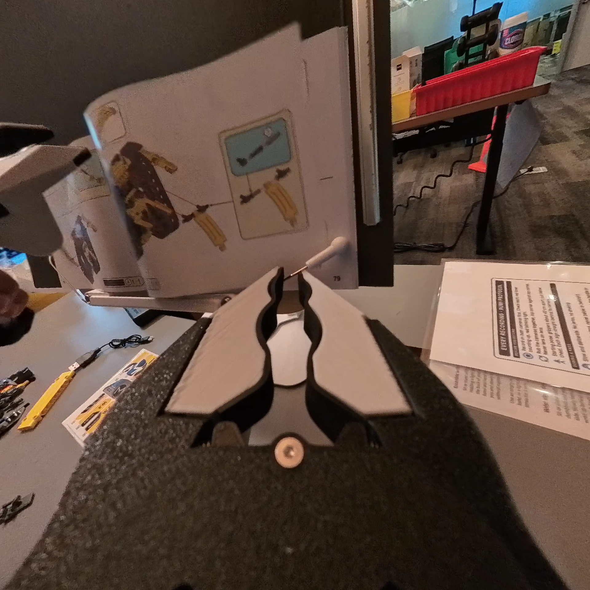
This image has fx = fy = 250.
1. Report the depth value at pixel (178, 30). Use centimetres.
Approximately 13.7 centimetres
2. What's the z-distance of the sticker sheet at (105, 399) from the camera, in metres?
Approximately 0.340 metres
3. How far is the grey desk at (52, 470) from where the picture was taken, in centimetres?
Approximately 27.7 centimetres
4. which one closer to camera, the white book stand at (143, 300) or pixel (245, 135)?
Pixel (245, 135)
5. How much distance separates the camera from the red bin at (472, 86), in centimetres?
Approximately 99.9 centimetres
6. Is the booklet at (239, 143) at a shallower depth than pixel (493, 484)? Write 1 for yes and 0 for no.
0
